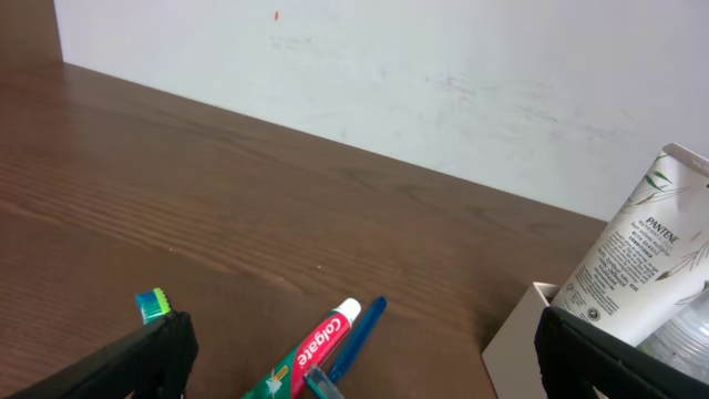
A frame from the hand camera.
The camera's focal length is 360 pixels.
How distant is the white Pantene tube near (640, 275) from the gripper fingertips?
0.194 m.
move needed by the fingertips to reach the red-and-white toothpaste tube near (306, 354), gripper frame
Left by 0.035 m; down by 0.136 m; forward by 0.108 m.
